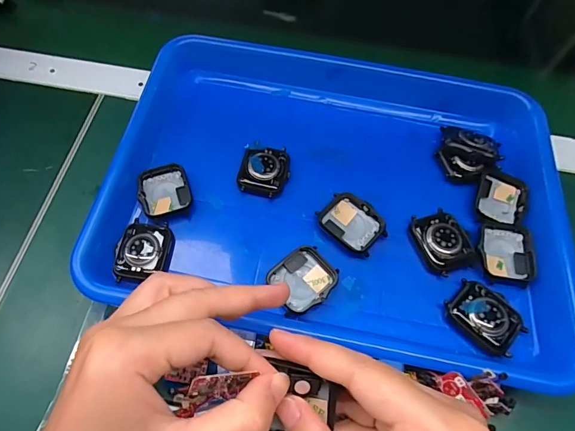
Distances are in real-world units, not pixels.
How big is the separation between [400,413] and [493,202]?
8.82 inches

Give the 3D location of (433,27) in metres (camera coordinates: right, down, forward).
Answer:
(0.737, -0.963, 2.118)

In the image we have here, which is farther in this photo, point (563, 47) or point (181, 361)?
point (563, 47)

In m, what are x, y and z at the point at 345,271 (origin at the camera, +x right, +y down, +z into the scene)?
(0.041, 0.040, 0.288)

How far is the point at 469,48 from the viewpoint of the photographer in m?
2.123

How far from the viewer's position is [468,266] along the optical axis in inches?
11.53

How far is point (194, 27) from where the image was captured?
1.883 metres

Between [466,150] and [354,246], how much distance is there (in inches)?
4.85

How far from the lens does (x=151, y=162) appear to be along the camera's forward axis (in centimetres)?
30.2

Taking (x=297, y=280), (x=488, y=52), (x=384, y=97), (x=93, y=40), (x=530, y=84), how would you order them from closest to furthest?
(x=297, y=280), (x=384, y=97), (x=93, y=40), (x=530, y=84), (x=488, y=52)

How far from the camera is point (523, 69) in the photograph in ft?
6.153

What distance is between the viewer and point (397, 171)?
1.098ft

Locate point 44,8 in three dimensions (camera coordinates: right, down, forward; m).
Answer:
(-0.772, -0.661, 1.205)

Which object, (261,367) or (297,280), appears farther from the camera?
(297,280)

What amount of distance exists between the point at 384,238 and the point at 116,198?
197 mm

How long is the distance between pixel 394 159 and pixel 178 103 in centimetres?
18.4

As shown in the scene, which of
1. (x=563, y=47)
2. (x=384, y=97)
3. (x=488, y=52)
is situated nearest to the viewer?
(x=384, y=97)

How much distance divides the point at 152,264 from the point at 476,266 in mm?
226

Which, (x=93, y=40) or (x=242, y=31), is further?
(x=242, y=31)

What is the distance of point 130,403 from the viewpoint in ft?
0.457

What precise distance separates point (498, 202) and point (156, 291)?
267 millimetres

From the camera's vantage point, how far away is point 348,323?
0.887ft

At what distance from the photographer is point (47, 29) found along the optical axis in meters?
1.241
